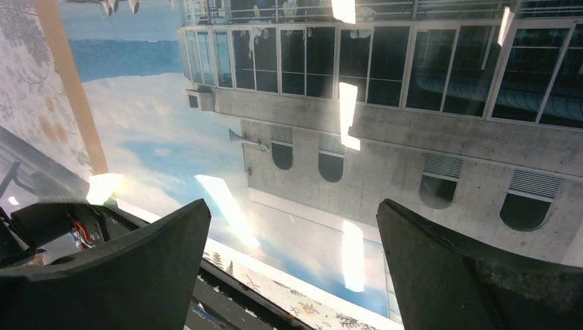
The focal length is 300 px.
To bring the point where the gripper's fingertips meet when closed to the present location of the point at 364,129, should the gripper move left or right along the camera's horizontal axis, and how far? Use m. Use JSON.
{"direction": "right", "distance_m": 0.039}

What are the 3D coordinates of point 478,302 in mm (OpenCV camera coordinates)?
(42, 31, 67)

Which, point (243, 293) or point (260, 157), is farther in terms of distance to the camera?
point (243, 293)

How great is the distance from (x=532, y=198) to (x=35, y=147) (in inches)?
24.10

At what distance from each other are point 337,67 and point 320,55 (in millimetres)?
12

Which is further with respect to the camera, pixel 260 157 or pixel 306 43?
pixel 260 157

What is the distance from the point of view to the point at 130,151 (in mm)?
301

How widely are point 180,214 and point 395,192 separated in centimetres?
11.2

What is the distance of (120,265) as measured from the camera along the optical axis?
0.074 m

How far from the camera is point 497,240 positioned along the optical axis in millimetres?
148

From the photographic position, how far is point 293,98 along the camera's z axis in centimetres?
17.6

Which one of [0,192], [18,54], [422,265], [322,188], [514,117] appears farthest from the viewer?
[0,192]

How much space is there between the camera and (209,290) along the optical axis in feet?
1.102

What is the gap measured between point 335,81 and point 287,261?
5.80 inches

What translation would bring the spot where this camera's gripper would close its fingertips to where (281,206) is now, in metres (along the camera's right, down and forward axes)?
(-0.008, 0.009, 0.067)

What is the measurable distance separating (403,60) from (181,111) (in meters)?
0.170

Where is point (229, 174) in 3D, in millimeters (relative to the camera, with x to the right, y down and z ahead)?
(-50, 5, 234)

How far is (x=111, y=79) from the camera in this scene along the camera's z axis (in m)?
0.270

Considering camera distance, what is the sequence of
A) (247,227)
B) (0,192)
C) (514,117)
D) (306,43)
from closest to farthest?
(514,117), (306,43), (247,227), (0,192)

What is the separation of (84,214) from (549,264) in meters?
0.543

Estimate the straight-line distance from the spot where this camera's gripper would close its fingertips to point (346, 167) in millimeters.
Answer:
45

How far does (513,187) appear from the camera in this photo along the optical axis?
134 mm

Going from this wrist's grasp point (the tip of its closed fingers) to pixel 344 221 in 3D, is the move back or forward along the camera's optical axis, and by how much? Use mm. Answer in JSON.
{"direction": "forward", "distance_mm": 42}

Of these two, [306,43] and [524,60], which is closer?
[524,60]

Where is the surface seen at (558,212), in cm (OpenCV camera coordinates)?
(11.6, 2.0, 12.9)

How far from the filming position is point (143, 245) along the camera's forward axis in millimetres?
87

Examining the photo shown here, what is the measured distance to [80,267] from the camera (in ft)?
0.213
